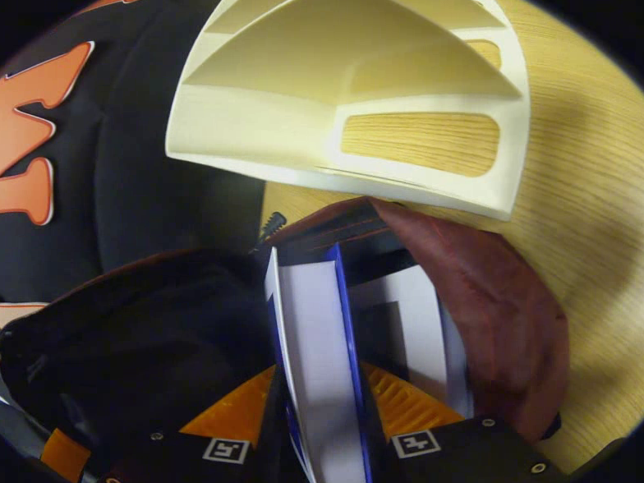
Query: Is pixel x=226, y=121 nearer than 91 mm to the camera or not? (yes/no)
Result: no
Query: Camera distance of the book near x=319, y=370?
Result: 107 mm
Query: What's the front-to-back distance from pixel x=323, y=96 to pixel x=132, y=220, relative to the camera?
Result: 119 mm
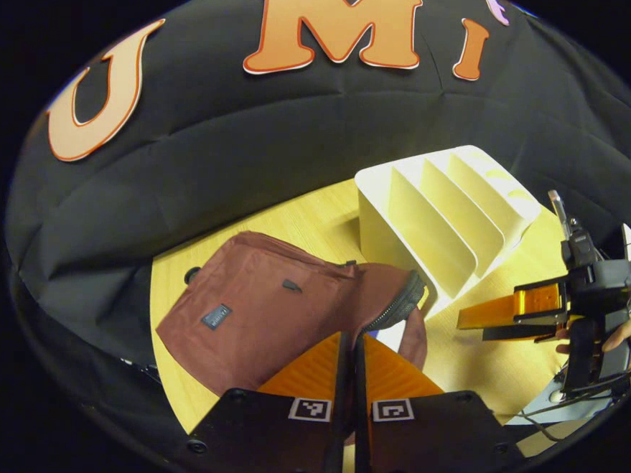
Query: Is the maroon schoolbag near x=260, y=314 nearer than 200 mm to the camera or not? (yes/no)
Result: no
Query: Camera distance of pixel x=191, y=307?
Result: 326 mm
Query: What's the front-to-back distance from the wooden table near x=483, y=364 to pixel x=309, y=142, relative to the camera?
Result: 219 mm
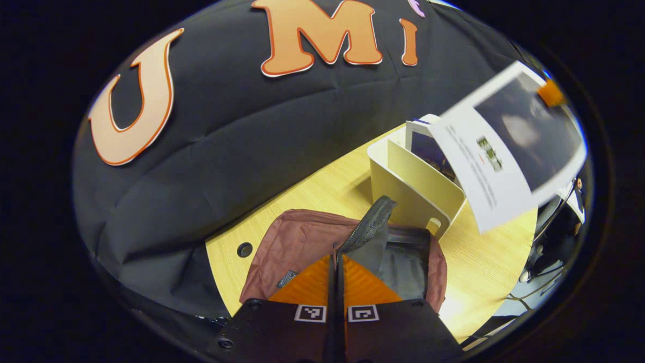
Query: Is the schoolbag near x=309, y=245 nearer than 200 mm to the camera or not? (yes/no)
Result: no
Query: Camera distance of pixel x=372, y=127?
Result: 628 mm
Query: What's the front-to-back distance from pixel x=270, y=303 to pixel x=458, y=281, relative to the camera?
Result: 166 mm
